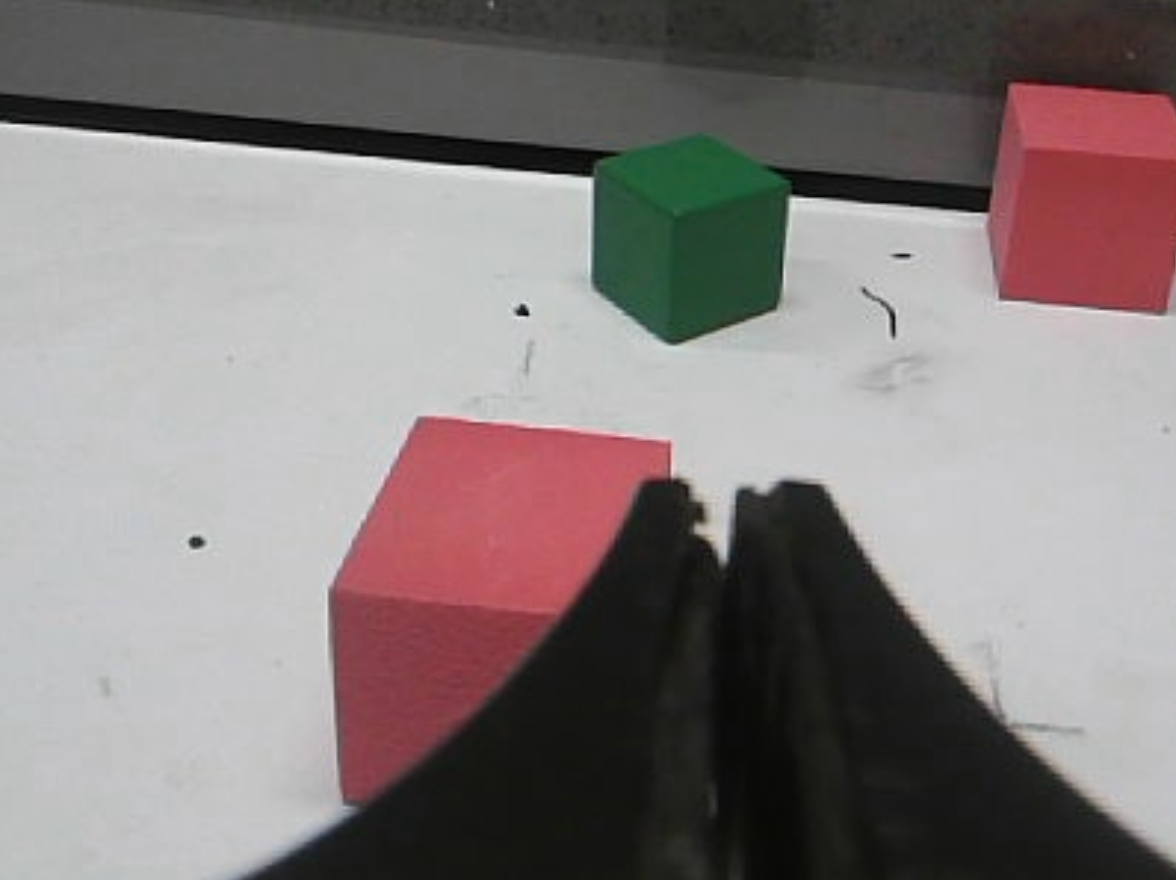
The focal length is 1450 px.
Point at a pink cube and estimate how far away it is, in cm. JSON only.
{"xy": [1094, 172], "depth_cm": 49.4}
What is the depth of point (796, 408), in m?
0.45
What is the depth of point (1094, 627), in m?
0.37
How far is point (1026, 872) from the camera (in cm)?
6.5
